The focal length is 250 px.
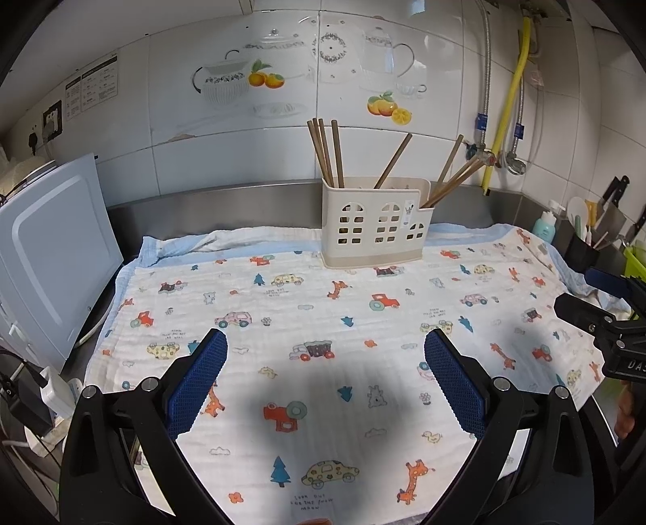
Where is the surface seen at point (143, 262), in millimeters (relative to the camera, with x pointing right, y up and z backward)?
(-368, -3, -402)

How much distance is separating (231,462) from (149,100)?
1.882ft

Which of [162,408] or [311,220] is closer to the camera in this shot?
[162,408]

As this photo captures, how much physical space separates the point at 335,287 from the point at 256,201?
0.741 feet

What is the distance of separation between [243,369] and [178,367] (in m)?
0.203

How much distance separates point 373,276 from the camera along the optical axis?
16.12 inches

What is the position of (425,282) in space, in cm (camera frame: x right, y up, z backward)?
(16.9, -3.6, -39.8)

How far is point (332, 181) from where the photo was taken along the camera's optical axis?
1.245 feet

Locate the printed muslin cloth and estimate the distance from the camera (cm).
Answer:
[323,307], 34.7 cm

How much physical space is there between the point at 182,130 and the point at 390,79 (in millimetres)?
416

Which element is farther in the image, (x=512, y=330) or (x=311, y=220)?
(x=311, y=220)

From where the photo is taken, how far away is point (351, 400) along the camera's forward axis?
232 millimetres

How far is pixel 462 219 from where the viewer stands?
57.9 cm

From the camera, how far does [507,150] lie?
48.6cm

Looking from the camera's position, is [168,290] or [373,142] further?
[373,142]

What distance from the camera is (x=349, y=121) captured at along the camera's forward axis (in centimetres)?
42.7

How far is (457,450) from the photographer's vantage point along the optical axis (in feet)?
0.557

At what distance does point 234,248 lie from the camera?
0.458 m
